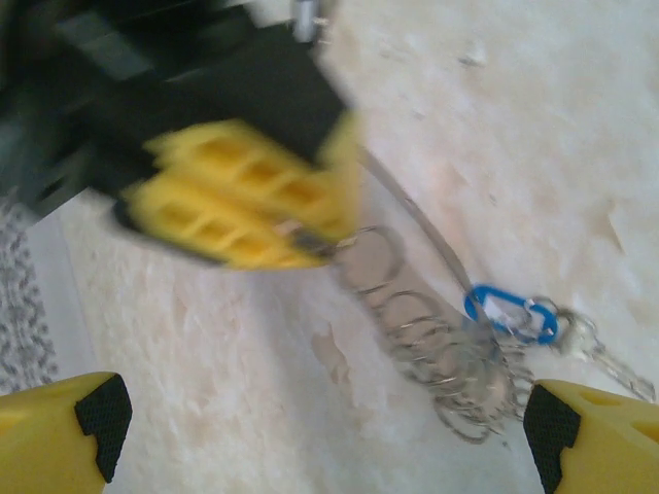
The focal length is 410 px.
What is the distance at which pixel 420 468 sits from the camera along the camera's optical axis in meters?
0.26

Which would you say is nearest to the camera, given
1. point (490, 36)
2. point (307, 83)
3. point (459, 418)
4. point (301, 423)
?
point (307, 83)

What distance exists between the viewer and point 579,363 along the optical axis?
19.9 centimetres

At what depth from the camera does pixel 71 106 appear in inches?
3.51

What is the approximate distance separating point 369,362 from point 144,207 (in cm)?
20.6

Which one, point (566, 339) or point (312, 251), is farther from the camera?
point (566, 339)

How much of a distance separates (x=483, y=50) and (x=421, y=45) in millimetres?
37

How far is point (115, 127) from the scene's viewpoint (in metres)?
0.09

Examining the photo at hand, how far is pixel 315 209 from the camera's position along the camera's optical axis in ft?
0.37

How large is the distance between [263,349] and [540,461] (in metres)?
0.28

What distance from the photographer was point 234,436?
38.4 cm

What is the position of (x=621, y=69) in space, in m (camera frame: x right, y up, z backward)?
(0.133, 0.081, -0.179)

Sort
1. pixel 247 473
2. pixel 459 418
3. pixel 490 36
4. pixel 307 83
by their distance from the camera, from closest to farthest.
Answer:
pixel 307 83 < pixel 490 36 < pixel 459 418 < pixel 247 473

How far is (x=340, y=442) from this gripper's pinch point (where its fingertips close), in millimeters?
235

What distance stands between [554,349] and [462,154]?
11.4cm

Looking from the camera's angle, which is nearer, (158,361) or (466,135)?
(466,135)

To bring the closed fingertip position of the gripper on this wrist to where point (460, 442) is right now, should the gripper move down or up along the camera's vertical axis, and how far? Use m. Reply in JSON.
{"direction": "down", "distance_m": 0.081}

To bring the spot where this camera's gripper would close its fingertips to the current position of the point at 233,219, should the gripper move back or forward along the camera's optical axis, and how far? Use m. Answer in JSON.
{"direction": "forward", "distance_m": 0.022}

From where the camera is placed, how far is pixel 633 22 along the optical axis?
17.5 centimetres

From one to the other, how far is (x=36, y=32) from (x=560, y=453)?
0.14m

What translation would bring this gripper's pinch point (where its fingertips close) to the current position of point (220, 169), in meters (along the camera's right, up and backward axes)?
(-0.026, 0.054, -0.006)

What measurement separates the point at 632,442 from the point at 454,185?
0.596 feet

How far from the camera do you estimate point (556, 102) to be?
7.69 inches

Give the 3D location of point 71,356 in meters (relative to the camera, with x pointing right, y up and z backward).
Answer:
(-0.367, -0.155, -0.586)

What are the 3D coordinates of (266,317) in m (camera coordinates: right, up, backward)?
(-0.047, -0.056, -0.340)

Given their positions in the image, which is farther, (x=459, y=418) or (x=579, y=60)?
(x=459, y=418)

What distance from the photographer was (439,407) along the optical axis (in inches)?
9.78
